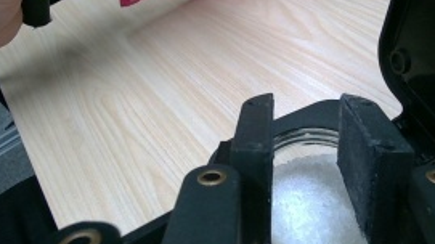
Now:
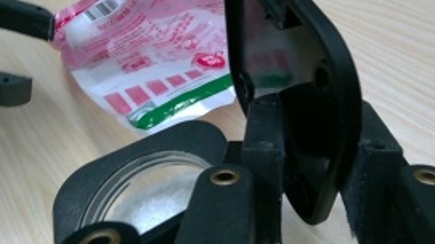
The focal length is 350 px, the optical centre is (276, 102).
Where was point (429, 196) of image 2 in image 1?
on the gripper
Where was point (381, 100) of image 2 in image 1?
out of view
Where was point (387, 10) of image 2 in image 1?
out of view
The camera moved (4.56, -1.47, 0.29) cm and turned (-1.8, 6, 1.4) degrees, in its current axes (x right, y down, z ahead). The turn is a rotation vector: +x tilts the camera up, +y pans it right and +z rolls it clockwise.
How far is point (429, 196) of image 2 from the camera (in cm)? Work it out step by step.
Same point in image 1: it moves with the camera, so can't triangulate
Depth ≈ 6.5 cm
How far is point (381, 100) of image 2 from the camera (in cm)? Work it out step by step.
Same point in image 1: out of view, so can't triangulate
Depth ≈ 25.4 cm
